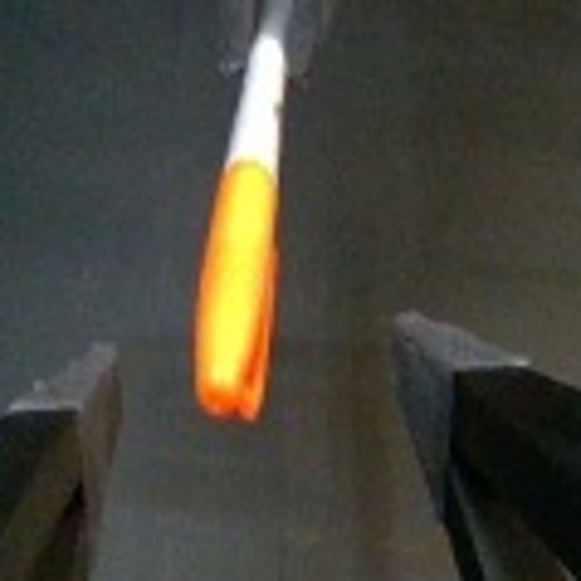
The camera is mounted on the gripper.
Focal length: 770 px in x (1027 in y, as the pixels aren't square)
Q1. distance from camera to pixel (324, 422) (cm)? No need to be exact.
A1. About 33 cm

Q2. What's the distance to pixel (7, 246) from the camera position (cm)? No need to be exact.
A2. About 35 cm

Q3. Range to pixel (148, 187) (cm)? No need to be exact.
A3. About 38 cm

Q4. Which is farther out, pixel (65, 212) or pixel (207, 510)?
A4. Pixel (65, 212)

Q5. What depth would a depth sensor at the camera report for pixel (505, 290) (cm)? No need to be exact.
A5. About 37 cm

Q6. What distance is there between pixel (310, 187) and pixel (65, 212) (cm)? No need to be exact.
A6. About 12 cm

